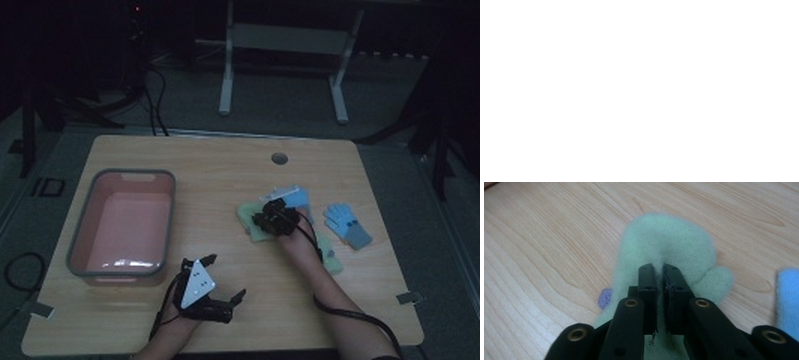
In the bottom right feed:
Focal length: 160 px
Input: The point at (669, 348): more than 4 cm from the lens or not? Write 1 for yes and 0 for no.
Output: 1
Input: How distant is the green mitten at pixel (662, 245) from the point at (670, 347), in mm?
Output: 61 mm.
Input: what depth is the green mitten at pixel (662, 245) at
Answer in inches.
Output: 4.2 in.
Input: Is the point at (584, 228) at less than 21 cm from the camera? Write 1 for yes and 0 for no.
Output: 1
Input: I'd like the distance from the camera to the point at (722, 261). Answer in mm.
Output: 125 mm.
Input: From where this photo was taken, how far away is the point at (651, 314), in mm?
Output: 76 mm.
